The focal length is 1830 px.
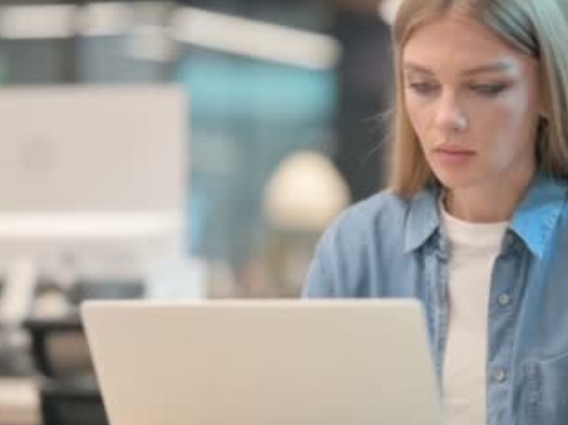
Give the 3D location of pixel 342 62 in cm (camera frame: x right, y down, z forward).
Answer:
(49, -125, 1528)

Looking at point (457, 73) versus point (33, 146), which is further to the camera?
point (33, 146)

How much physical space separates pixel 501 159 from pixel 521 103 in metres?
0.07

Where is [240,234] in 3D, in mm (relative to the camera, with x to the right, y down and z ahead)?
(-335, 168, 14084)

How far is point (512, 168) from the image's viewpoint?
91.6 inches

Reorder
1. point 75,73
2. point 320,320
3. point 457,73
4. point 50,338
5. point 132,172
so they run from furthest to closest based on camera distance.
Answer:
point 75,73
point 132,172
point 50,338
point 457,73
point 320,320

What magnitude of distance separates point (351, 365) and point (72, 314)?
9.99 feet

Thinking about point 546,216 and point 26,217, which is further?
point 26,217

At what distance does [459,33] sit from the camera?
219cm

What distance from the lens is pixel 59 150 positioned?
525 centimetres

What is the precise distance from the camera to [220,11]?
1346 cm

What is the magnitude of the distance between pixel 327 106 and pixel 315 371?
1374cm

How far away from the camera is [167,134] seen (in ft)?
17.1

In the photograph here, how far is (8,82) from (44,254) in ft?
19.9

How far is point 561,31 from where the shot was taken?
2.27 meters

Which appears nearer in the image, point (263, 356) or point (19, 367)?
point (263, 356)

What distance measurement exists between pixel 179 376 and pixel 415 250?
664mm

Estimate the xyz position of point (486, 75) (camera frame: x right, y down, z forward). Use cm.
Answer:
(24, -16, 218)

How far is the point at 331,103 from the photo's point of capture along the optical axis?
606 inches

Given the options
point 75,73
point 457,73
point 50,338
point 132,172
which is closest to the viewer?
point 457,73

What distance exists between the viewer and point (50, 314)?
5.01 metres

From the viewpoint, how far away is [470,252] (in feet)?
7.70

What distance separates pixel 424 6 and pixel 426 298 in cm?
38
